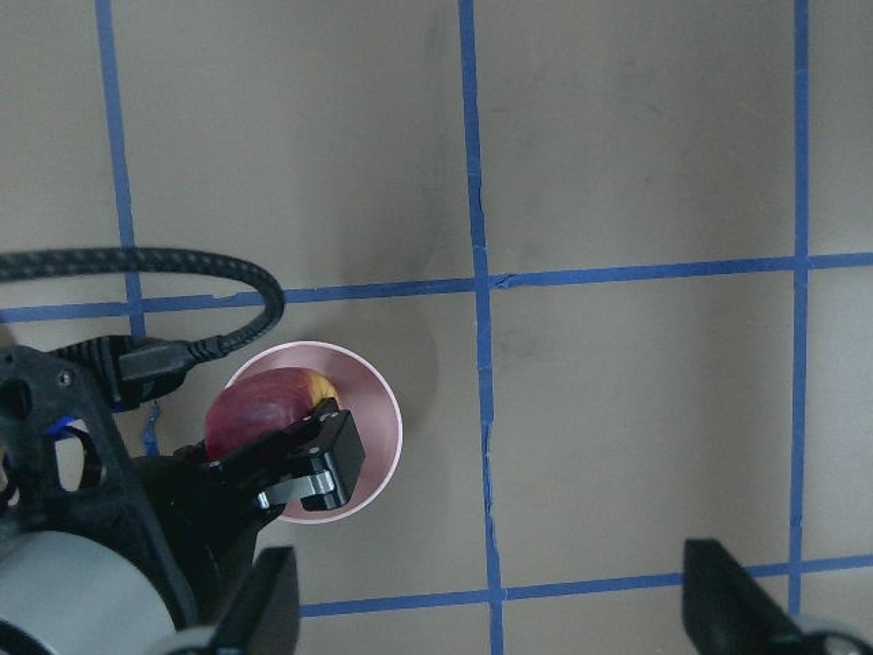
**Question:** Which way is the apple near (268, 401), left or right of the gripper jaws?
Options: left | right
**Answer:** left

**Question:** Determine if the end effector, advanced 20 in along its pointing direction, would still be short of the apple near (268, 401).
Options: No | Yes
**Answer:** No

